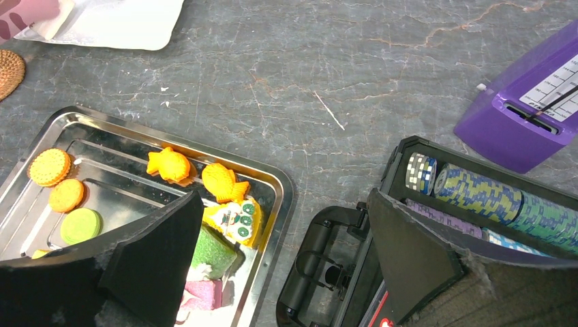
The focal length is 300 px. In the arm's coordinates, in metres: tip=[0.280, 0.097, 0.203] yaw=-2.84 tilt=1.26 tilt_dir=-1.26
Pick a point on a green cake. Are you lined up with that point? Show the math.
Green cake: pixel (215, 255)
Spot straight below the gripper: (295, 241)
Gap right in the picture ≈ -0.077 m
Gap up in the picture ≈ -0.017 m
Picture right, in the arm's axes = (cos(yaw), sin(yaw)) = (cos(-2.84), sin(-2.84)) = (-0.955, -0.297)
Picture up, in the arm's axes = (-sin(yaw), cos(yaw)) = (0.297, -0.955)
Move = gap right * picture right + gap up * picture up = -0.077 * (-0.955, -0.297) + (-0.017) * (0.297, -0.955) = (0.068, 0.039) m
Goal = tip + move = (0.280, 0.097) + (0.068, 0.039) = (0.348, 0.136) m
Length of the move = sqrt(0.068^2 + 0.039^2) = 0.078 m
Lined up (within 0.02 m)? 0.078 >= 0.02, so no
